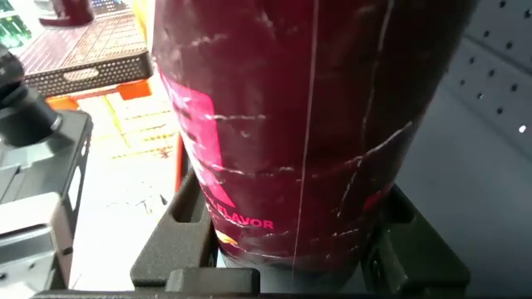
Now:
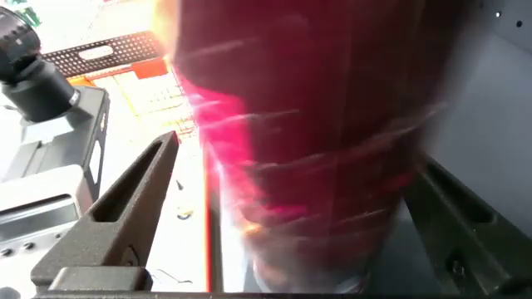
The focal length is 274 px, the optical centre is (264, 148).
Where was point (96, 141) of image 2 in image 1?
[77, 167]
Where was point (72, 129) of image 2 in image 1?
[52, 155]
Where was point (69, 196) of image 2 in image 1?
[45, 226]
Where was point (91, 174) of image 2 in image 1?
[70, 202]
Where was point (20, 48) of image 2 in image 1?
[3, 77]
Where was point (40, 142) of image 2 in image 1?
[18, 167]
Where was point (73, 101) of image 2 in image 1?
[55, 127]
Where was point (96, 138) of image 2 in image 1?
[77, 163]
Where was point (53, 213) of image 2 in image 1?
[28, 243]
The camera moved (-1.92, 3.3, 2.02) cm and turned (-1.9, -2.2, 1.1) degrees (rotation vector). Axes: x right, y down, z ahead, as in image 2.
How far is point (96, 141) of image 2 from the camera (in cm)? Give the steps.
Match in image 1: (77, 167)
Lens distortion: small
With the camera's turn undone = (77, 167) rotated by (1.9, 2.2, -1.1) degrees = (93, 161)
Parallax in y = 161 - 141 = 20 px
Pixels from centre = 161 - 148 = 13 px
Depth = (focal length × move down - pixels from centre × move ahead) / parallax = (274 × 3.3 - 13 × 2.02) / 20 = (904.2 - 26.26) / 20 = 877.94 / 20 = 43.9 cm
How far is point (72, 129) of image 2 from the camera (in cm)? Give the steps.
Match in image 1: (52, 155)
Lens distortion: small
With the camera's turn undone = (52, 155) rotated by (1.9, 2.2, -1.1) degrees = (69, 150)
Parallax in y = 150 - 129 = 21 px
Pixels from centre = 150 - 148 = 2 px
Depth = (focal length × move down - pixels from centre × move ahead) / parallax = (274 × 3.3 - 2 × 2.02) / 21 = (904.2 - 4.04) / 21 = 900.16 / 21 = 42.9 cm
